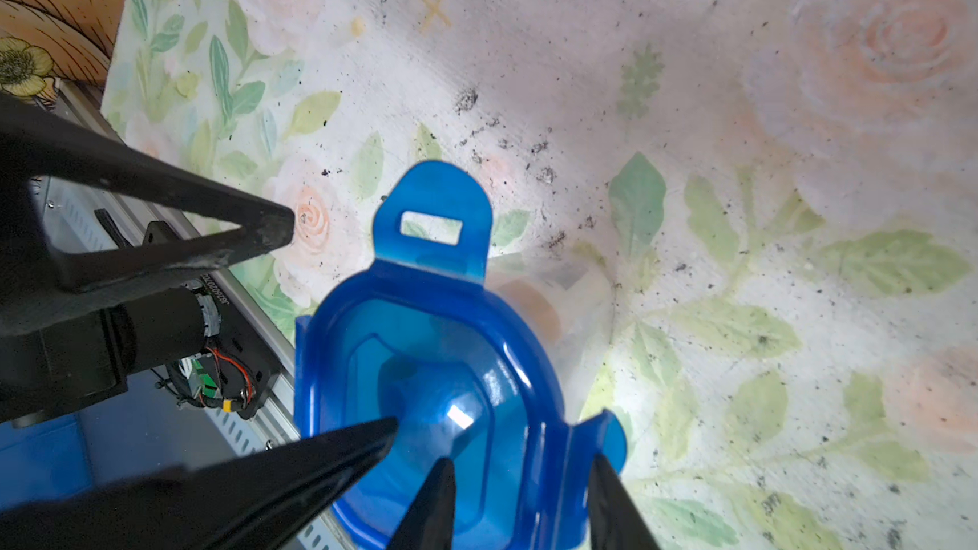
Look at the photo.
### find the forward offset of the blue lid from the fingertips along the approach axis
~2.6 cm

### What left/right and up/down correction puts the blue lid dead ahead of the jaws?
3.1 cm to the left; 1.4 cm up

